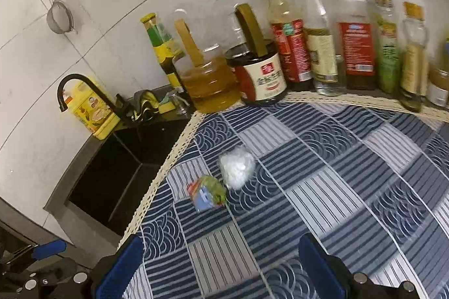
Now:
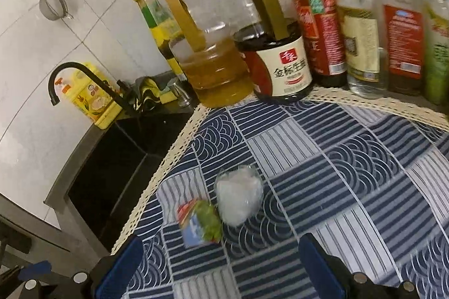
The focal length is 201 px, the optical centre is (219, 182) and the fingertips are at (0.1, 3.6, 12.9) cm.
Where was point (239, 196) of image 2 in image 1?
[239, 165]
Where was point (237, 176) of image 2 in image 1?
[236, 152]
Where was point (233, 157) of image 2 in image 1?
[229, 146]
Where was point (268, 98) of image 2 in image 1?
[252, 102]
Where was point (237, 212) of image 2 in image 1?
[238, 178]
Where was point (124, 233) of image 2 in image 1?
[137, 215]
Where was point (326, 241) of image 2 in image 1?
[306, 192]
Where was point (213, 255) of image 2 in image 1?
[219, 216]
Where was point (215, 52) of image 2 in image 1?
[210, 67]
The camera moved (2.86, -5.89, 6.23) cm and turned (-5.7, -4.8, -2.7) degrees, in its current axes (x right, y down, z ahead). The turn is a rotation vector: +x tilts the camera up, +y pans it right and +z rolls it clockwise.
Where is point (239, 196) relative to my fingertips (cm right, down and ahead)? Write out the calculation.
In image 1: (239, 165)
Lens distortion: small
With the camera's turn undone = (239, 165) rotated by (5.7, 4.8, 2.7) degrees = (258, 146)
Parallax in y = 146 - 196 = -50 px
Pixels from centre = 146 - 182 = -36 px
Depth = (focal length * move down - pixels from centre * move ahead) / parallax = (201 * (-5.89) - (-36) * 6.23) / (-50) = (-1183.89 - (-224.28)) / (-50) = -959.61 / (-50) = 19.2 cm
Right of the camera = (x - centre x) * depth / focal length = (239 - 219) * 19.2 / 201 = 1.9 cm
Down from the camera = (y - centre y) * depth / focal length = (196 - 182) * 19.2 / 201 = 1.3 cm
Offset = (right, down, depth) - fingertips = (1.9, 1.3, 19.2) - (0.1, 3.6, 12.9) = (1.8, -2.3, 6.3) cm
Is that point where the fingertips would close? no
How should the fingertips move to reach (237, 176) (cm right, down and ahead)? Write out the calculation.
In image 1: (236, 152)
Lens distortion: small
With the camera's turn undone = (236, 152) rotated by (5.7, 4.8, 2.7) degrees = (256, 132)
Parallax in y = 132 - 176 = -44 px
Pixels from centre = 132 - 182 = -50 px
Depth = (focal length * move down - pixels from centre * move ahead) / parallax = (201 * (-5.89) - (-50) * 6.23) / (-44) = (-1183.89 - (-311.5)) / (-44) = -872.39 / (-44) = 19.8 cm
Right of the camera = (x - centre x) * depth / focal length = (237 - 219) * 19.8 / 201 = 1.8 cm
Down from the camera = (y - centre y) * depth / focal length = (176 - 182) * 19.8 / 201 = -0.6 cm
Offset = (right, down, depth) - fingertips = (1.8, -0.6, 19.8) - (0.1, 3.6, 12.9) = (1.7, -4.2, 6.9) cm
Is that point where the fingertips would close? no
